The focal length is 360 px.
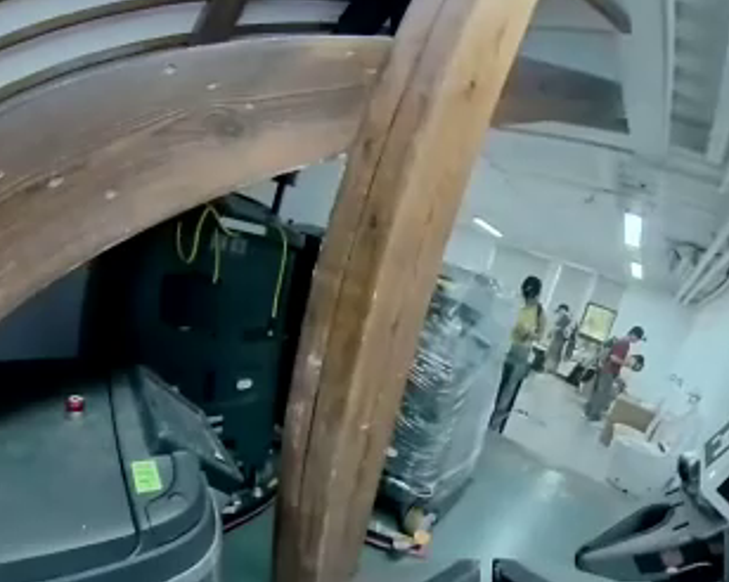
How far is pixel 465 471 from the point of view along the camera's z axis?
1411 millimetres

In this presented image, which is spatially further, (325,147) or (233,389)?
(233,389)

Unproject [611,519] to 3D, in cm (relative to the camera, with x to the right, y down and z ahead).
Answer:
(160.4, 151.8, 167.8)

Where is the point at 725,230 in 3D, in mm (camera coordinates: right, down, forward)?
(2764, -696, 1988)

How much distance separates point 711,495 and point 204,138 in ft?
2.124

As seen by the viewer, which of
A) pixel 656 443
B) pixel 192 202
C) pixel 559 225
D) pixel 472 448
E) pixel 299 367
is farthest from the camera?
pixel 559 225

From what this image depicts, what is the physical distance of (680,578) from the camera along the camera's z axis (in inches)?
5.25

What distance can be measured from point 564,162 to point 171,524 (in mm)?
3735

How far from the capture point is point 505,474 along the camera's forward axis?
1984 millimetres

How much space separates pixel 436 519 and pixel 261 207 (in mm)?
1407

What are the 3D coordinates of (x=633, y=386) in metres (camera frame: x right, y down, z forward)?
(3.222, 1.056, 3.419)

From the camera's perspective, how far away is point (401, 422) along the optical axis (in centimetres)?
121.0

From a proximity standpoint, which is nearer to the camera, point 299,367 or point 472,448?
point 299,367

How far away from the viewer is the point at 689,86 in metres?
1.501

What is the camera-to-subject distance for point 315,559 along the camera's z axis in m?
0.637

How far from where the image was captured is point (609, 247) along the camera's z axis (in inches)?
133.62

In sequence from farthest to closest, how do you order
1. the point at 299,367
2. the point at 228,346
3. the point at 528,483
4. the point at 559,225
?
the point at 559,225 > the point at 528,483 > the point at 228,346 > the point at 299,367

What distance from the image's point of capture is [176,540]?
14.96 inches

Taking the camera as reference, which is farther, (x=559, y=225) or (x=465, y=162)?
(x=559, y=225)

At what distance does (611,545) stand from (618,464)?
132.07 inches

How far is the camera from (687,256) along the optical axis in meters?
3.018

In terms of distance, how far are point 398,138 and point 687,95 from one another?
2.299 metres

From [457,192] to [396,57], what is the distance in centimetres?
26.2
